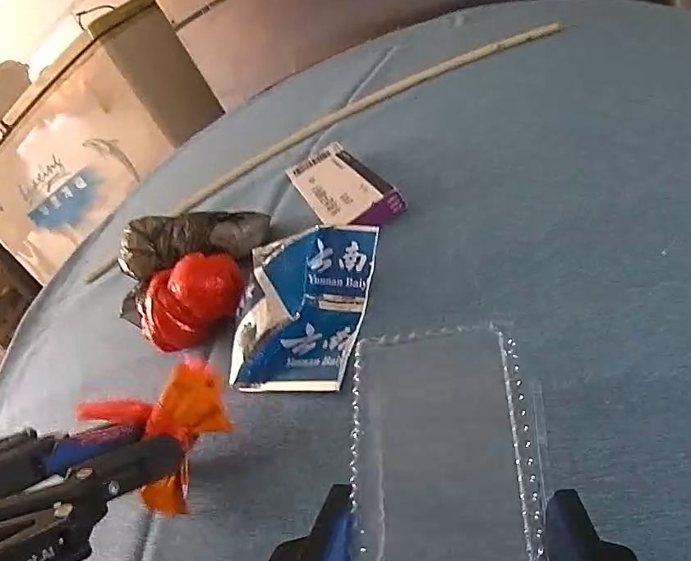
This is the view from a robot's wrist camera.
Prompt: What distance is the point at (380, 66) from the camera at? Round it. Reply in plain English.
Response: The point at (380, 66) sits about 55 cm away.

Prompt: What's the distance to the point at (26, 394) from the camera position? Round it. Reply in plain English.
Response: I'd estimate 45 cm.

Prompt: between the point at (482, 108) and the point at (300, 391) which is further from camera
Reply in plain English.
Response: The point at (482, 108) is more distant.

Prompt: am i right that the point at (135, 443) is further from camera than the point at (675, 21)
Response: No

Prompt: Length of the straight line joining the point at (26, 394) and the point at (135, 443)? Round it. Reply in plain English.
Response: About 36 cm.

